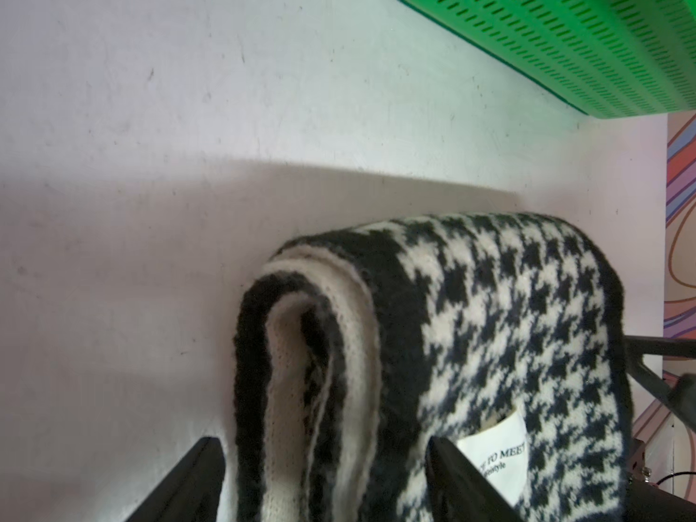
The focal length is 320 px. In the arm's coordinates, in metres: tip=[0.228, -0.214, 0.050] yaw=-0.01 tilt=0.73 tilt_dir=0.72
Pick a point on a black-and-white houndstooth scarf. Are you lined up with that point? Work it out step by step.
Black-and-white houndstooth scarf: at (416, 326)
Going straight down, the gripper lands at: (322, 456)
Gap right in the picture ≈ 0.027 m
Gap up in the picture ≈ 0.035 m
Picture right, in the arm's axes = (cos(yaw), sin(yaw)) = (cos(-0.01), sin(-0.01)) = (1.000, -0.010)
Picture up, in the arm's axes = (-sin(yaw), cos(yaw)) = (0.010, 1.000)
Move = gap right · picture right + gap up · picture up = 0.027 · (1.000, -0.010) + 0.035 · (0.010, 1.000) = (0.027, 0.035) m
New position = tip + move = (0.228, -0.214) + (0.027, 0.035) = (0.255, -0.179) m
Length of the move = √(0.027² + 0.035²) = 0.044 m
Lined up (within 0.02 m)? 0.044 ≥ 0.02, so no
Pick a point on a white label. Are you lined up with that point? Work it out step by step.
White label: at (495, 449)
Going straight down, the gripper lands at: (322, 456)
Gap right in the picture ≈ 0.089 m
Gap up in the picture ≈ -0.022 m, after correcting for the viewing angle (in raw pixels, the point is above the landing spot)
Picture right, in the arm's axes = (cos(yaw), sin(yaw)) = (cos(-0.01), sin(-0.01)) = (1.000, -0.010)
Picture up, in the arm's axes = (-sin(yaw), cos(yaw)) = (0.010, 1.000)
Move = gap right · picture right + gap up · picture up = 0.089 · (1.000, -0.010) + (-0.022) · (0.010, 1.000) = (0.089, -0.023) m
New position = tip + move = (0.228, -0.214) + (0.089, -0.023) = (0.317, -0.237) m
Length of the move = √(0.089² + (-0.023)²) = 0.092 m
Lined up (within 0.02 m)? 0.092 ≥ 0.02, so no
